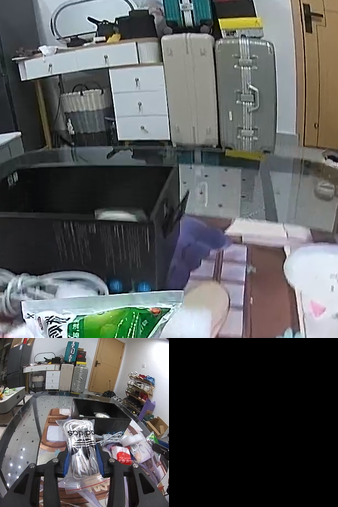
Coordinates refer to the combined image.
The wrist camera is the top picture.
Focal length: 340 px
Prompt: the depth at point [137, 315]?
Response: 0.12 meters

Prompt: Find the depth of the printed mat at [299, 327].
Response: 0.22 meters

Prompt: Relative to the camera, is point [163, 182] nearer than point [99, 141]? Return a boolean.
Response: true

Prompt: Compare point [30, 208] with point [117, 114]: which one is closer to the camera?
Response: point [30, 208]

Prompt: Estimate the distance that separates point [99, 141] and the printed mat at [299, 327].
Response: 2.19 meters

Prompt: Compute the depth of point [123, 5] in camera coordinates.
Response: 2.25 meters

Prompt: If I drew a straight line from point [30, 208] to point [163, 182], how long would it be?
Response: 0.15 meters

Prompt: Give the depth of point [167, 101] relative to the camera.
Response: 2.07 meters

